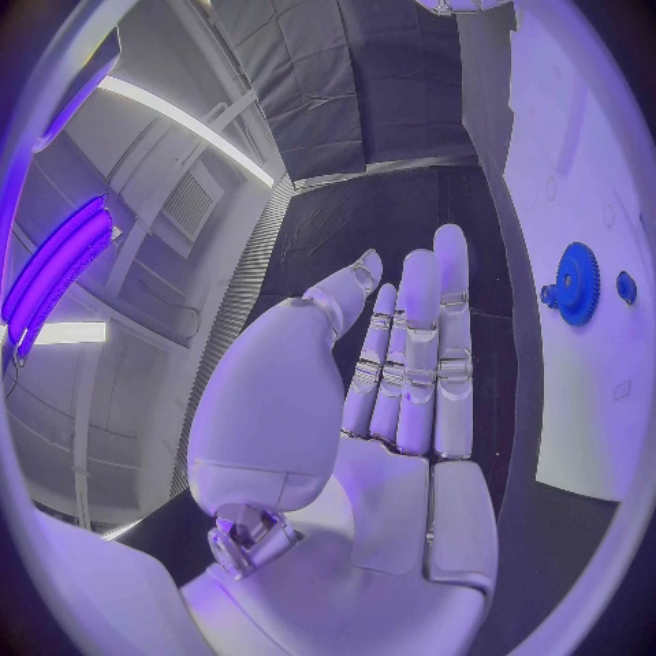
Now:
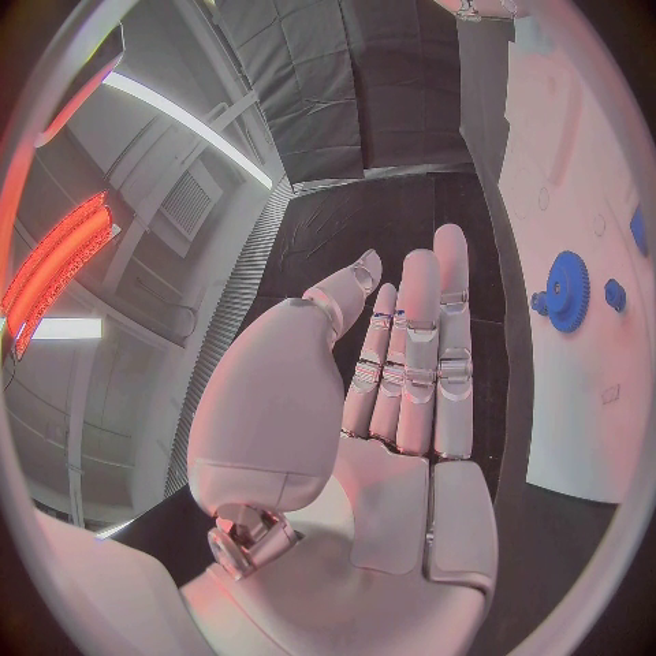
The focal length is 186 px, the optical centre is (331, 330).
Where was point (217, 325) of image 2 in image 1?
[222, 325]
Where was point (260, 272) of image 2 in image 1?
[262, 271]
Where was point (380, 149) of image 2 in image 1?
[381, 143]
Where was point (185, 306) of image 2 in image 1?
[188, 307]
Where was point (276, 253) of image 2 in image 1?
[279, 251]
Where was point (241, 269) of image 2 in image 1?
[243, 269]
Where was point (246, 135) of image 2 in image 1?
[246, 134]
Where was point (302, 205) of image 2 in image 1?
[304, 202]
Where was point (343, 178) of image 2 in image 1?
[345, 173]
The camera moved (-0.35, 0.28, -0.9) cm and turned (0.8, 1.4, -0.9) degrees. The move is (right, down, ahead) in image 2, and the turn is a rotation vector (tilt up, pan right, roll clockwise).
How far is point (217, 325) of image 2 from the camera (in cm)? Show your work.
In image 1: (222, 325)
Lens distortion: too large to triangulate
Depth by eye ~ 120.8 cm
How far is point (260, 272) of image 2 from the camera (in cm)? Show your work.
In image 1: (262, 271)
Lens distortion: too large to triangulate
Depth by eye ~ 119.7 cm
